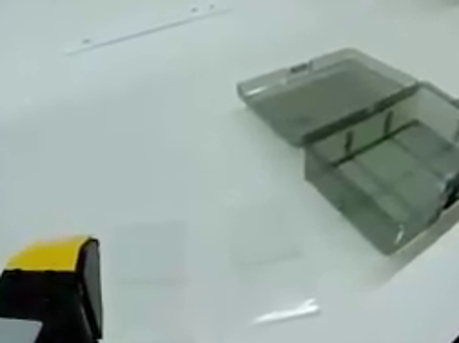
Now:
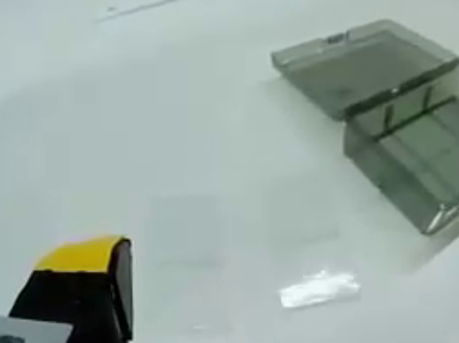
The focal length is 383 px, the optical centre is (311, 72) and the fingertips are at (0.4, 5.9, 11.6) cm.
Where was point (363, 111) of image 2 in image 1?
[322, 138]
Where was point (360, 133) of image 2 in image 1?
[319, 159]
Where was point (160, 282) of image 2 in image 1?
[131, 299]
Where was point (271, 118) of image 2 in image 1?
[236, 147]
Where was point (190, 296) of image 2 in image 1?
[158, 313]
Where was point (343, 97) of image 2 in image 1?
[303, 124]
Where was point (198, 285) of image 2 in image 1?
[166, 303]
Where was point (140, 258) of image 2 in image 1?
[108, 260]
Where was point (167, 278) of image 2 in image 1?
[137, 296]
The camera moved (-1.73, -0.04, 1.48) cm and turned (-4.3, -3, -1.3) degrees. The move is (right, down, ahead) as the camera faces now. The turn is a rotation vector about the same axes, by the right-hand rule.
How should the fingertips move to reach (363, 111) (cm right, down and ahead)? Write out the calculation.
Match in image 1: (322, 138)
Lens distortion: small
Corrected for the turn = (322, 138) rotated by (4.3, 3, 1.3) degrees = (341, 109)
Parallax in x = 341 - 363 = -22 px
Pixels from centre = 341 - 311 = 30 px
Depth = (focal length * move right - pixels from centre * move ahead) / parallax = (383 * (-1.73) - 30 * 1.48) / (-22) = (-662.59 - 44.4) / (-22) = -706.99 / (-22) = 32.1 cm
Right of the camera = (x - centre x) * depth / focal length = (363 - 311) * 32.1 / 383 = 4.4 cm
Down from the camera = (y - centre y) * depth / focal length = (111 - 72) * 32.1 / 383 = 3.3 cm
Offset = (right, down, depth) - fingertips = (4.4, 3.3, 32.1) - (0.4, 5.9, 11.6) = (4.0, -2.6, 20.5) cm
Between the fingers? no
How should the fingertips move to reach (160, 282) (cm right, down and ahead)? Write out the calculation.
Match in image 1: (131, 299)
Lens distortion: too large to triangulate
Depth: about 21.8 cm
Right of the camera: about -10.3 cm
Down from the camera: about 14.3 cm
Offset = (right, down, depth) - fingertips = (-10.3, 14.3, 21.8) - (0.4, 5.9, 11.6) = (-10.7, 8.4, 10.2) cm
Between the fingers? no
